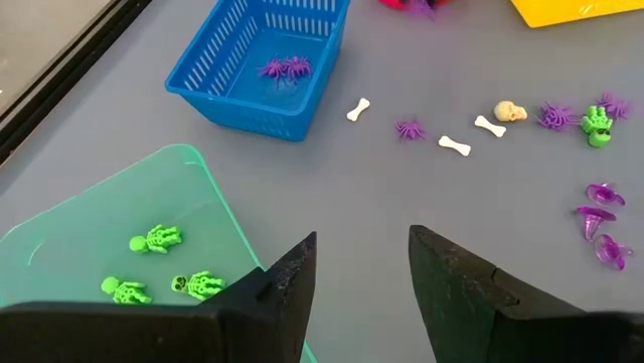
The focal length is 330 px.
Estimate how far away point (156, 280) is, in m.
0.233
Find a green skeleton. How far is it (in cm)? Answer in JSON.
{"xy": [202, 286], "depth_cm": 21.7}
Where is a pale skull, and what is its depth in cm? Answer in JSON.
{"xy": [510, 112], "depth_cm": 26.6}
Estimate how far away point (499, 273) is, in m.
0.071
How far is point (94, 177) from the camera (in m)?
0.276
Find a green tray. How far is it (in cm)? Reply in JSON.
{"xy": [63, 250], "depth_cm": 21.4}
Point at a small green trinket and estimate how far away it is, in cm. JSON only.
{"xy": [162, 237], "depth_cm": 23.6}
